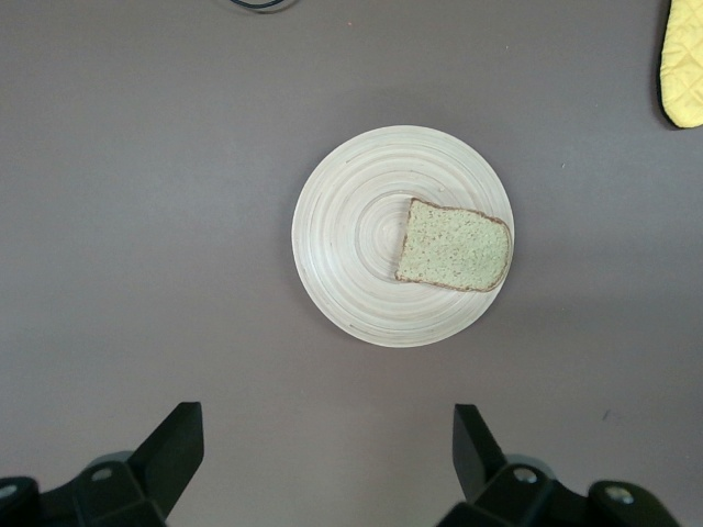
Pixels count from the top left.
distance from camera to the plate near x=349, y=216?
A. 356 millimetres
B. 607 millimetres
B
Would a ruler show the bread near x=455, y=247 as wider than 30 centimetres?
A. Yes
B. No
B
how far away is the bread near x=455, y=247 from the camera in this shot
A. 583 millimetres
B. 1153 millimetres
A
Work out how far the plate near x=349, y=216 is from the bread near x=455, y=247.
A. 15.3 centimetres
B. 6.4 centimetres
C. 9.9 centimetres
A
